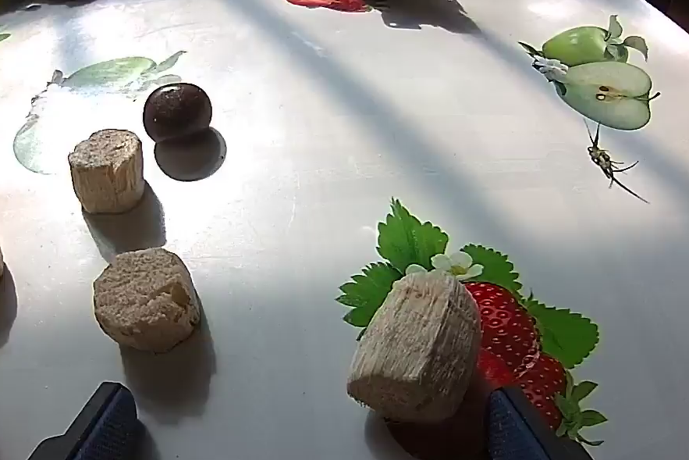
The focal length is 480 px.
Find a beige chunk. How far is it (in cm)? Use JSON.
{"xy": [413, 367], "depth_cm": 9.7}
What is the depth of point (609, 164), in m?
0.176
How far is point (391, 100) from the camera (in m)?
0.198
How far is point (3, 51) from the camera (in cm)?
24.3
